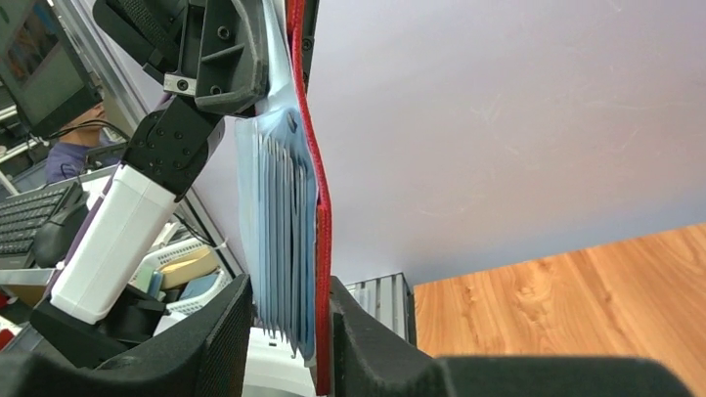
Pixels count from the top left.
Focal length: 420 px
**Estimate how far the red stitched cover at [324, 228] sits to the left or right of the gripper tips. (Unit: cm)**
Right 1.1 cm

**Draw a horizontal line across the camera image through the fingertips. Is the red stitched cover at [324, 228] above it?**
Yes

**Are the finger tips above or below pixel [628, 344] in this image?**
Above

